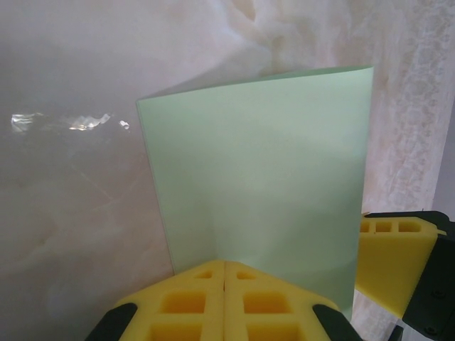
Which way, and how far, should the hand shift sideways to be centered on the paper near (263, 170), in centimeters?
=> Right 1.1 centimeters
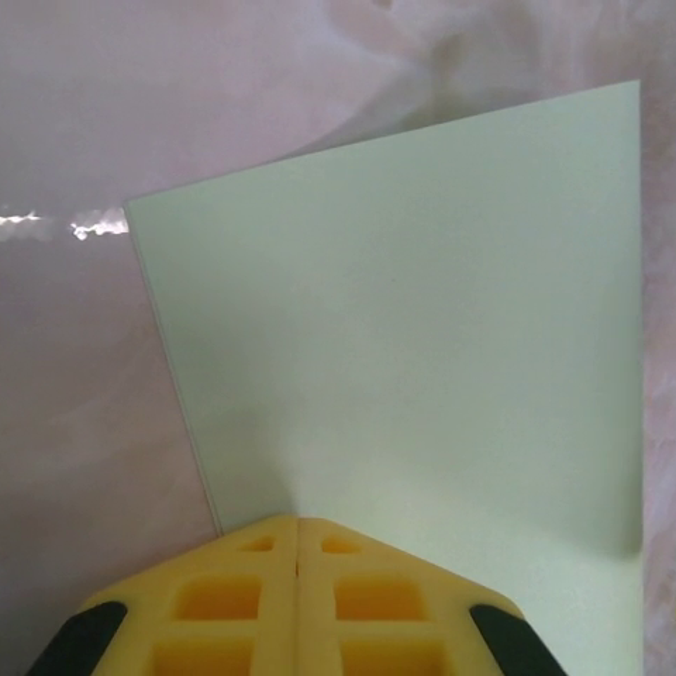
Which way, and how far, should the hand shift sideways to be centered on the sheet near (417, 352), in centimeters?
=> Right 2.0 centimeters
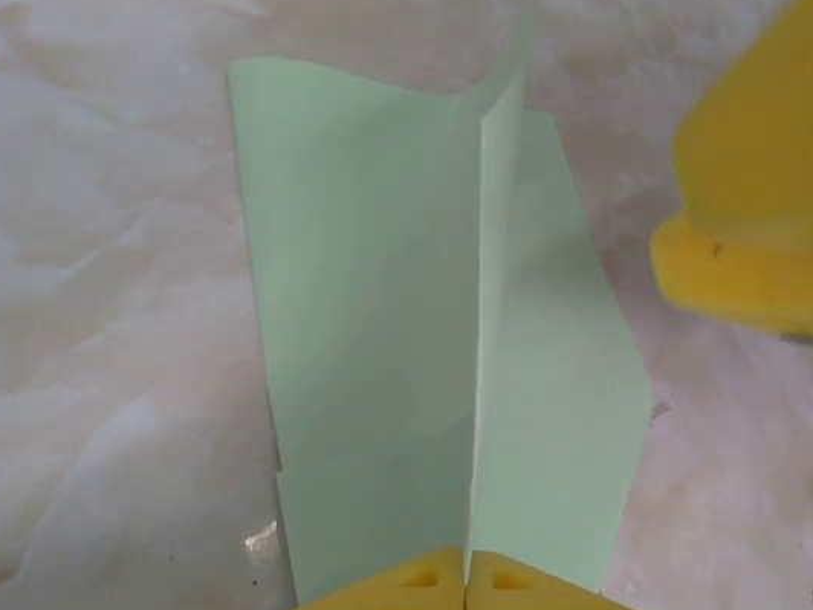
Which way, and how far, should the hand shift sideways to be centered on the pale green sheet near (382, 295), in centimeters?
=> Left 1.9 centimeters
